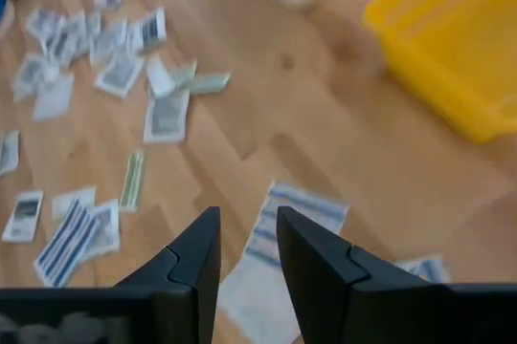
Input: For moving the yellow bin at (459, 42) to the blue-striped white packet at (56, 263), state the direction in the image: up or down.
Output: down
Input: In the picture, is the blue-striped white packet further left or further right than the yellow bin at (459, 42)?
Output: left
